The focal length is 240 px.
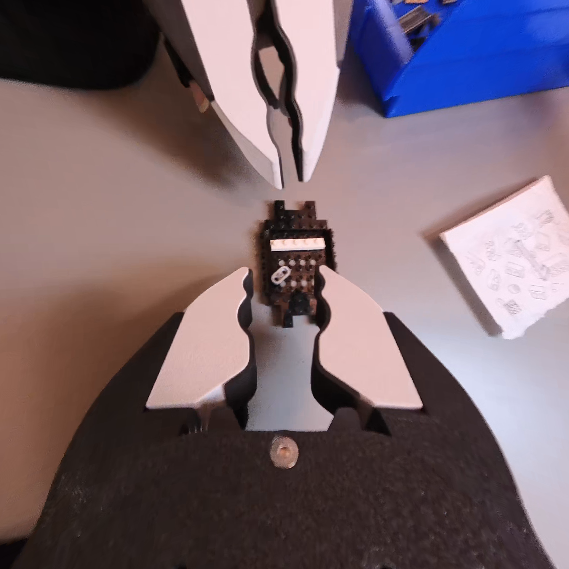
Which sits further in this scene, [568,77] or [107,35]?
[568,77]

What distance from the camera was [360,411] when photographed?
0.209 ft

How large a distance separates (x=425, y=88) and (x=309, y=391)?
0.255m

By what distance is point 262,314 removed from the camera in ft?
0.561

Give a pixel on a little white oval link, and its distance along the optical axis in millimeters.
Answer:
(281, 275), 173 millimeters

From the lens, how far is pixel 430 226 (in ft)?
0.665

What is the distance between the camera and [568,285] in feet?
0.656

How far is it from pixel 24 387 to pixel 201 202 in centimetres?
16.1

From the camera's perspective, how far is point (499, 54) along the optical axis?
7.12 inches

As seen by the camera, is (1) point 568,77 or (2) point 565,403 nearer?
(2) point 565,403

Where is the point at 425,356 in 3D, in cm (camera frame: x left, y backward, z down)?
(-4.4, -7.5, 2.3)

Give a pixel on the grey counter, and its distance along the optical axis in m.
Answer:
(92, 215), 0.171 m

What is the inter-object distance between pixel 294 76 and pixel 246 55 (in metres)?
0.024

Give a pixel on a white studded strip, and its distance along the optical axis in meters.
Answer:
[297, 244], 0.178 meters

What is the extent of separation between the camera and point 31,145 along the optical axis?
176 millimetres

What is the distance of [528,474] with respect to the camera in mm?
170

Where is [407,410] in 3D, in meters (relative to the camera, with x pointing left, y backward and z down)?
(-0.032, -0.061, 0.032)

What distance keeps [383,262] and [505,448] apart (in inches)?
6.21

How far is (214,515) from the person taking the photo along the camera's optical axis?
0.041 metres
